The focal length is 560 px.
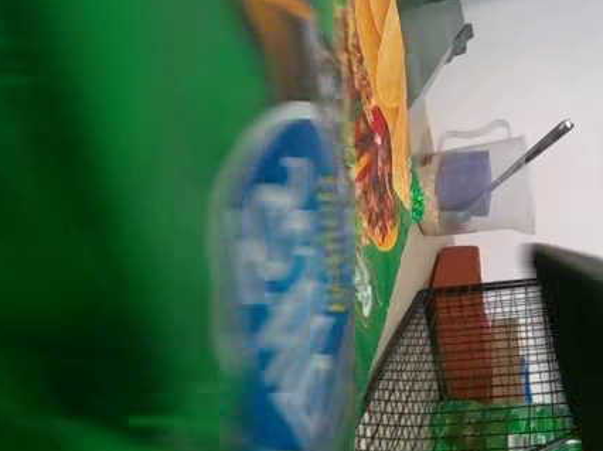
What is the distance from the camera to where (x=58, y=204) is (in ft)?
0.21

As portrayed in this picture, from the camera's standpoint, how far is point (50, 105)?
6.3 cm

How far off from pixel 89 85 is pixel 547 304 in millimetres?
74

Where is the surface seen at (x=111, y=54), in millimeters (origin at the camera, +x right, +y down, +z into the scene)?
(-22, -20, 67)

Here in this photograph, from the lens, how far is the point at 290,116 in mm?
95

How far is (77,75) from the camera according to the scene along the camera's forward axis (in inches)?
2.54

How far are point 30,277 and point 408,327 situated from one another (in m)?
0.48

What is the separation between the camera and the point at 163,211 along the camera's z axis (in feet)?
0.24

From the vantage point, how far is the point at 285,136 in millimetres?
91

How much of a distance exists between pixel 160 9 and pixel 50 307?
0.121 ft

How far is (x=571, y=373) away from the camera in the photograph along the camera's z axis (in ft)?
0.27

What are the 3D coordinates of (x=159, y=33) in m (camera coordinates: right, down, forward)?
(-0.017, -0.023, 0.068)

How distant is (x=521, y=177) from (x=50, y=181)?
519 millimetres

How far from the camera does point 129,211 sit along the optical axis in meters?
0.07

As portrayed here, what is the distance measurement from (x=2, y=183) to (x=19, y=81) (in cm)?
1.1

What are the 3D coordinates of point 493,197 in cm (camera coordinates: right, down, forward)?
(18.8, -2.8, 53.5)

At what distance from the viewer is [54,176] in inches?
2.52
